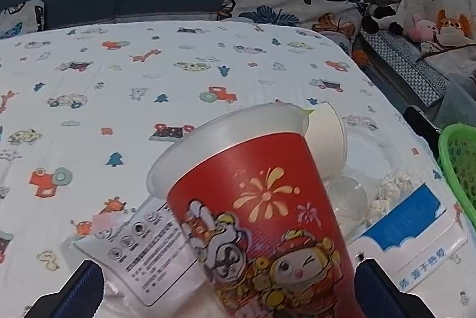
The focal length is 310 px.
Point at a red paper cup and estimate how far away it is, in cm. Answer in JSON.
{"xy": [242, 188], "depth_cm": 12.2}
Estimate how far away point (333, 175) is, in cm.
26.3
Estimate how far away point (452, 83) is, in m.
0.73
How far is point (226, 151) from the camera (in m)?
0.12
